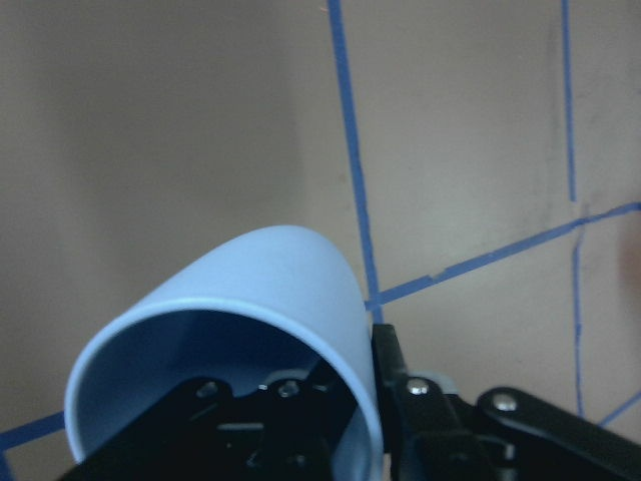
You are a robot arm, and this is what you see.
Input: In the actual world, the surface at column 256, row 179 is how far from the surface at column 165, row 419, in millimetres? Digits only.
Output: 195
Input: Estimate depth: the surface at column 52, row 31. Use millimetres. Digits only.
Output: 218
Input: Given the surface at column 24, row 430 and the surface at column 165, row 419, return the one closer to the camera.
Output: surface at column 165, row 419
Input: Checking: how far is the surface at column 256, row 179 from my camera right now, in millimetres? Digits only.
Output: 281
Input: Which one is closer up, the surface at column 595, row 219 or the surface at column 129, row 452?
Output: surface at column 129, row 452
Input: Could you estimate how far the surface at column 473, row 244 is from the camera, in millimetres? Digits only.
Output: 385
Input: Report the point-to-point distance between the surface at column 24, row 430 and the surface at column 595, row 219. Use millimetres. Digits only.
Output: 500
